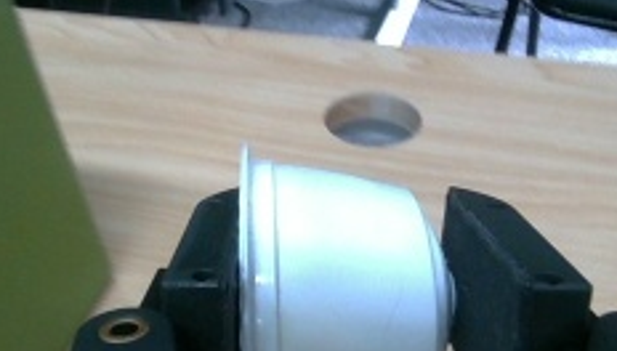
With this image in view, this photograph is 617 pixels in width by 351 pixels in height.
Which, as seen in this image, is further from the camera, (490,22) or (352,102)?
(490,22)

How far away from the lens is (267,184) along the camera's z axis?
9.3 cm

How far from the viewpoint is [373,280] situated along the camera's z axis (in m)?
0.087

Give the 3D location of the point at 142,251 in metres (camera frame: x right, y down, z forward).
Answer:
(-0.068, 0.031, 0.232)

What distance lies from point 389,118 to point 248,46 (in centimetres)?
10.9

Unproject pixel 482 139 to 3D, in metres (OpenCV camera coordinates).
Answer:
(0.085, -0.017, 0.286)

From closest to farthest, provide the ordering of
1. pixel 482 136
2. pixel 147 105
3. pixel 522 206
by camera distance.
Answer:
pixel 522 206
pixel 482 136
pixel 147 105

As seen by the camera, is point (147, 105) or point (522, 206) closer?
point (522, 206)

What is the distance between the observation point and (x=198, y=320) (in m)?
0.072

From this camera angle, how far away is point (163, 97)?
0.324 metres

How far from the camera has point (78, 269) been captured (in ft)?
0.641

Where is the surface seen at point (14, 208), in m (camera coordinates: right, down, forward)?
(-0.083, 0.009, 0.161)

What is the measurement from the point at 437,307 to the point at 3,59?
12.9 centimetres

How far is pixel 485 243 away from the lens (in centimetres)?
8.4

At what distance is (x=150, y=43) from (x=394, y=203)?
31.4 cm

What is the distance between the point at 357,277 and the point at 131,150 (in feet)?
0.735

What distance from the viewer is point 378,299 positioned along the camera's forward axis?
8.6 cm

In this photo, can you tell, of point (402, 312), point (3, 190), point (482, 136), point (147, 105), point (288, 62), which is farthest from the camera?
point (288, 62)

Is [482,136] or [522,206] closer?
[522,206]

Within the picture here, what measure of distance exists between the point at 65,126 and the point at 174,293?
0.862ft

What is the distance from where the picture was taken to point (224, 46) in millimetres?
369

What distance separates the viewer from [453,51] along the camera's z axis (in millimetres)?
356

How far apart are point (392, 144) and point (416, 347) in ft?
0.696
